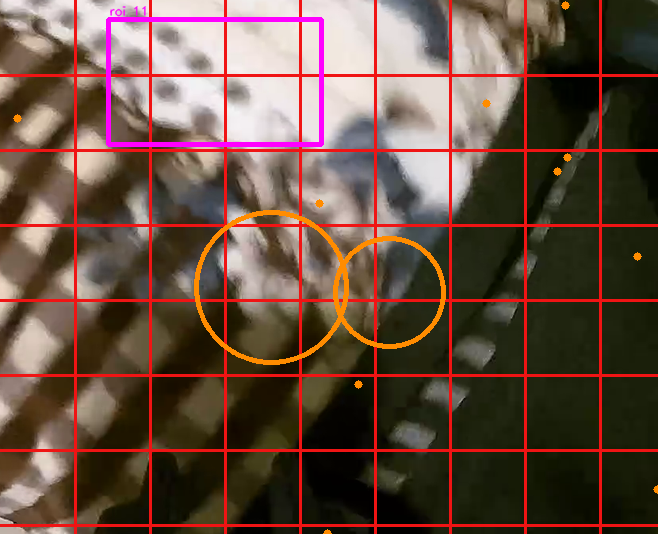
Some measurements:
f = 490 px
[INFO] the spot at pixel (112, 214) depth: 150 mm.
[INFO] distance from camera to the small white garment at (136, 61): 165 mm.
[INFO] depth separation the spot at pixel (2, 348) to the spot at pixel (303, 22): 54 mm.
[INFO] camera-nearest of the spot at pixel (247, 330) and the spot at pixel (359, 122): The spot at pixel (247, 330).
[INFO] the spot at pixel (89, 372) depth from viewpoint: 138 mm.
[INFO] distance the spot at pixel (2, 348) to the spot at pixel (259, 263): 93 mm.
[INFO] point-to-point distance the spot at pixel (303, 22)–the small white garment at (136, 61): 70 mm.
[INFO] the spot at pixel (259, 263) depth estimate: 163 mm.
